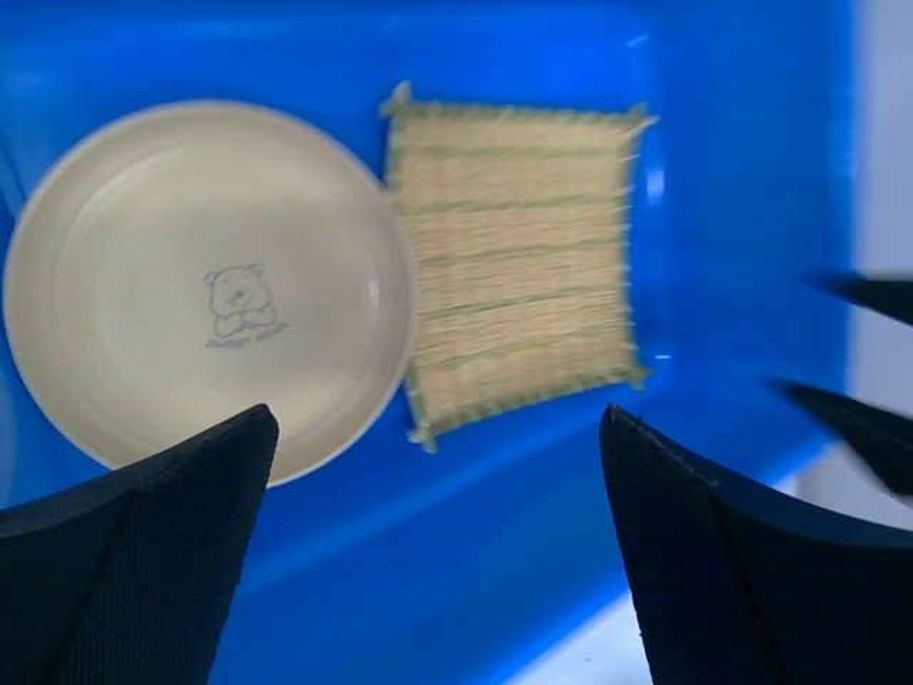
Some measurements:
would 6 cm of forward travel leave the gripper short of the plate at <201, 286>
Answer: Yes.
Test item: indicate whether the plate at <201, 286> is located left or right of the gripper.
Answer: Left.
